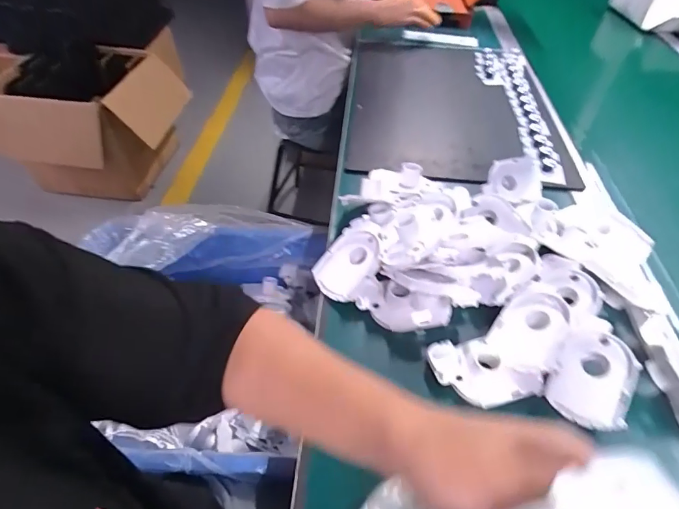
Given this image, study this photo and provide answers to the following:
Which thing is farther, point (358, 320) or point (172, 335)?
point (358, 320)

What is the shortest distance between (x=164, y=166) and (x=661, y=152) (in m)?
1.69

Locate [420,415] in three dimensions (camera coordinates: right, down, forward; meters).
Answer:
(0.043, 0.085, 0.215)

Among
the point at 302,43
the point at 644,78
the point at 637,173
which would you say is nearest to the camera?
the point at 302,43

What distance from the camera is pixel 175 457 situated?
49.3cm

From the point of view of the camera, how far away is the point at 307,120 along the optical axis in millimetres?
1064

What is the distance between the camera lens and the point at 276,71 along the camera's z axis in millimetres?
1065

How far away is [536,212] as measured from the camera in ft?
1.73

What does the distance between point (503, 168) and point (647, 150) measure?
109.9cm

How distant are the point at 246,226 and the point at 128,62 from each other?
1.20 meters

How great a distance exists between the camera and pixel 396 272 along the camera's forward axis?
1.425ft

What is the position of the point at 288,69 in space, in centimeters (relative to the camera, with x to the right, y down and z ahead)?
(-12.3, -44.4, 100.6)

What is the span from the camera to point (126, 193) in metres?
1.46

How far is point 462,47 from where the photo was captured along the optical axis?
36.08 inches

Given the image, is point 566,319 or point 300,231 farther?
point 300,231

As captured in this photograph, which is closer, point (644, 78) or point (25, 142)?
point (644, 78)

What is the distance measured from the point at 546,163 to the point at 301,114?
63.6cm

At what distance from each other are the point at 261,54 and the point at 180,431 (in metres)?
0.90

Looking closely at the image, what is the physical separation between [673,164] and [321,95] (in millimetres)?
1122

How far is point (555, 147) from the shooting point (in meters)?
0.64

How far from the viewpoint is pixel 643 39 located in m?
1.03

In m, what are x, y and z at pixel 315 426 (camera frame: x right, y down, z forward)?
(-0.015, 0.110, 0.263)

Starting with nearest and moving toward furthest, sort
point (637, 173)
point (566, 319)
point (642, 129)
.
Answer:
1. point (566, 319)
2. point (642, 129)
3. point (637, 173)
